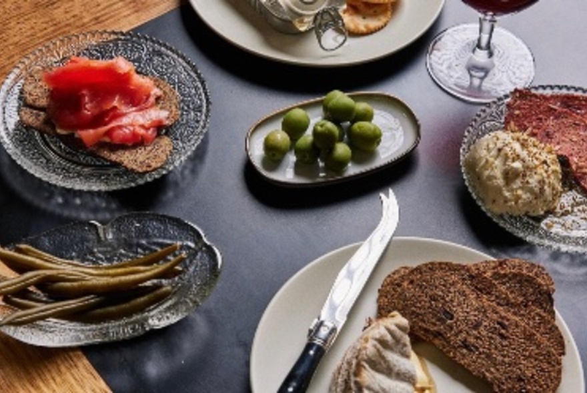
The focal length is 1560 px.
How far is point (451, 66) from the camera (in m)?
1.098
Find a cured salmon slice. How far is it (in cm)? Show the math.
Pixel: (104, 102)
Opposite edges: (44, 80), (168, 122)
Size in the image = √((168 − 44)² + (122 − 80)²) = 131 px
Actual size ≈ 8.6 cm
Depth = focal length × actual size ÷ size in the image = 1560 × 8.6 ÷ 131 = 102.4 cm
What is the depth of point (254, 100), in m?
1.068
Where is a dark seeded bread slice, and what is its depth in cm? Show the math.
Pixel: (513, 292)
Opposite edges: (402, 267), (553, 310)
Size in the image = √((553 − 402)² + (310 − 267)²) = 157 px
Actual size ≈ 9.3 cm
Depth = focal length × actual size ÷ size in the image = 1560 × 9.3 ÷ 157 = 92.4 cm
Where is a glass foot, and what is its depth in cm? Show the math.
Pixel: (473, 69)
Opposite edges: (426, 58), (533, 69)
Size in the image = √((533 − 426)² + (69 − 58)²) = 108 px
Actual size ≈ 7.6 cm
Depth = focal length × actual size ÷ size in the image = 1560 × 7.6 ÷ 108 = 109.8 cm
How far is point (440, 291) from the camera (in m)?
0.929
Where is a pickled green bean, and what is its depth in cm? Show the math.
Pixel: (75, 263)
Opposite edges: (15, 248), (179, 248)
Size in the image = 179 − 15 = 164 px
Actual size ≈ 9.9 cm
Depth = focal length × actual size ÷ size in the image = 1560 × 9.9 ÷ 164 = 94.2 cm
